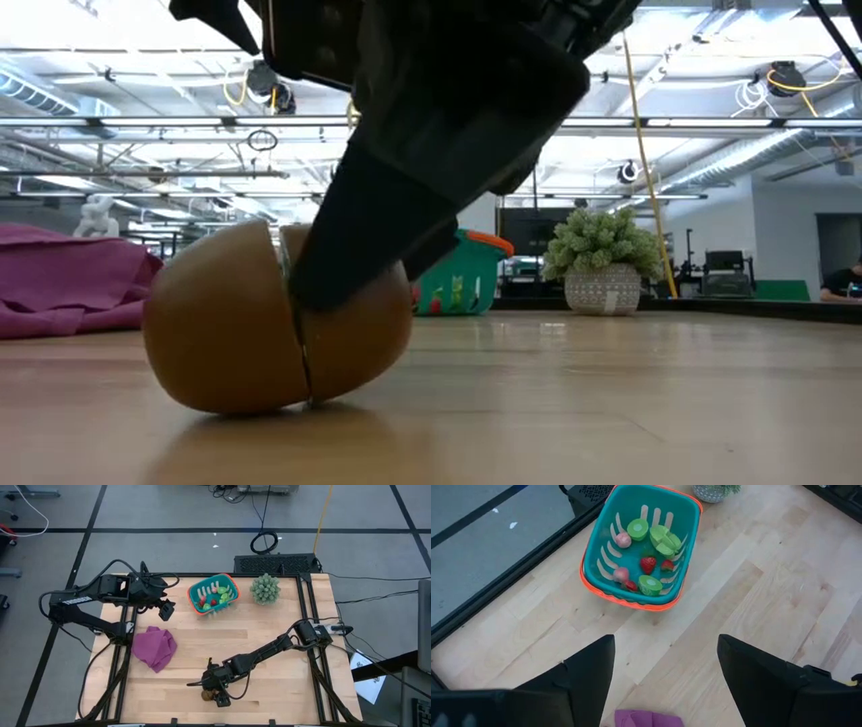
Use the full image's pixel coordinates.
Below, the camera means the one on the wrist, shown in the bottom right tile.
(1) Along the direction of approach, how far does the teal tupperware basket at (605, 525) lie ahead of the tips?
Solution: 0.309 metres
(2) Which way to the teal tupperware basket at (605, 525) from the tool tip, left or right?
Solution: left
